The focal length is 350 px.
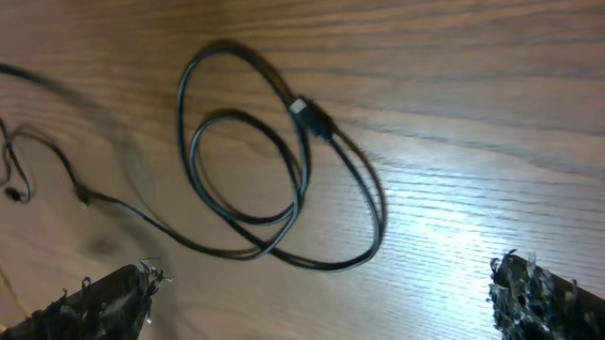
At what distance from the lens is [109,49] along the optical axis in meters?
0.30

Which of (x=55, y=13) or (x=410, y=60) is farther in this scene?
(x=55, y=13)

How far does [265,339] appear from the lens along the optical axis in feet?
1.17

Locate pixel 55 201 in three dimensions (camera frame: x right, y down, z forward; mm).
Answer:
(-337, 43, 477)

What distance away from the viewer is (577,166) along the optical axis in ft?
0.53

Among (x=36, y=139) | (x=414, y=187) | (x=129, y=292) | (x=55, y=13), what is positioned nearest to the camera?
(x=129, y=292)

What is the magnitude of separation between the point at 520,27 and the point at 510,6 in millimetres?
10

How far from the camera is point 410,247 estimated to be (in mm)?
227

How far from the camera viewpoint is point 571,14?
0.14 meters

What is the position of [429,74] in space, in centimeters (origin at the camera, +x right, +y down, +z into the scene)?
(6.6, -5.0, 18.0)

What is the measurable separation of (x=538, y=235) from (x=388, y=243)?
0.09 metres

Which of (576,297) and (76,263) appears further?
(76,263)

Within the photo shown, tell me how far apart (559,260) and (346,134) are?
0.14 meters

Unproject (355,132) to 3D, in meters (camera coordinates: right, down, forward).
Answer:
(0.033, -0.024, 0.214)

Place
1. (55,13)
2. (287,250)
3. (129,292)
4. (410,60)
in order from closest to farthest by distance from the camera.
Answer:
(129,292) → (410,60) → (287,250) → (55,13)

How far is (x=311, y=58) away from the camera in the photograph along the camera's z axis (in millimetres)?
209

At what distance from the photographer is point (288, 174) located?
25.4cm

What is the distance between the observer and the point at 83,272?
528 millimetres

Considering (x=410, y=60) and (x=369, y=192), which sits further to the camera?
(x=369, y=192)

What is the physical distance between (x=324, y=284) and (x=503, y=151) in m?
0.17

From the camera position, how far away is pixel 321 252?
0.882ft

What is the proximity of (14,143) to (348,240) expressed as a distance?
0.48 metres

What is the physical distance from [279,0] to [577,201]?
0.636ft
